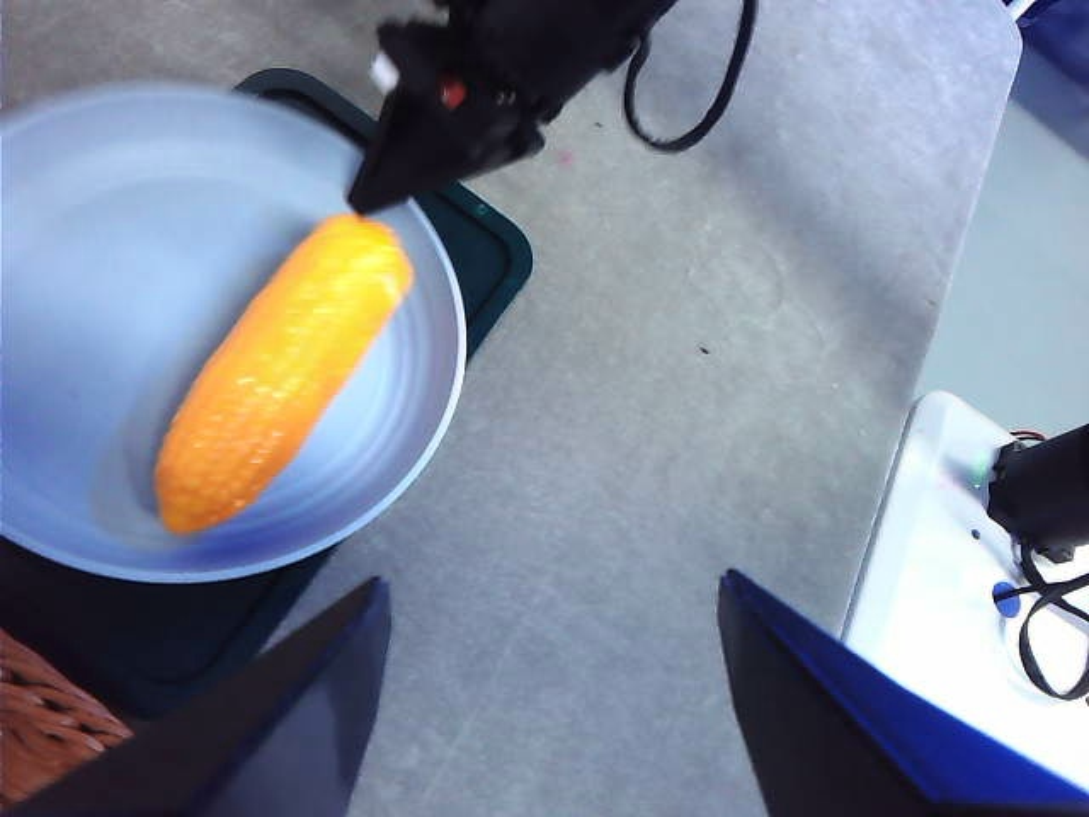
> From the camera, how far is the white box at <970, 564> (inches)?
17.2 in
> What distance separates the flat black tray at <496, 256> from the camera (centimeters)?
39.6 cm
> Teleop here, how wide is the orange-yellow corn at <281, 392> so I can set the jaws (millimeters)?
47 mm
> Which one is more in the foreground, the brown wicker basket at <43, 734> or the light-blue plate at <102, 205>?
The brown wicker basket
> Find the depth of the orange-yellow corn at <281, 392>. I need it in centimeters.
28.5 cm
